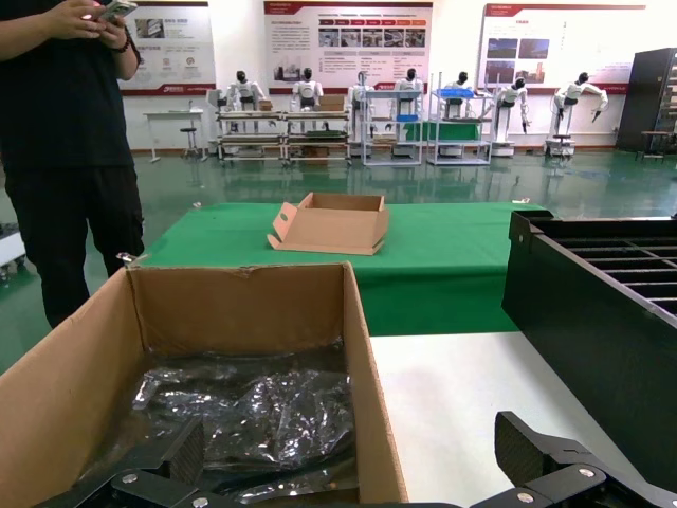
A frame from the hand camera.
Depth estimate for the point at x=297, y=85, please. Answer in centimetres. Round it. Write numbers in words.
Six hundred thirty-one centimetres.
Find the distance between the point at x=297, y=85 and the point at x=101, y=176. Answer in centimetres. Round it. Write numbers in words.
Five hundred thirty-nine centimetres.
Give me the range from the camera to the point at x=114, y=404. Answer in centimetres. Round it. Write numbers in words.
Forty centimetres.
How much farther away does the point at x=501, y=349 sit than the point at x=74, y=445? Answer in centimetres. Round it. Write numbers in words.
Twenty-three centimetres.
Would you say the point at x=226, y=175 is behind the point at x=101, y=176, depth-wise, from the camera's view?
Yep.
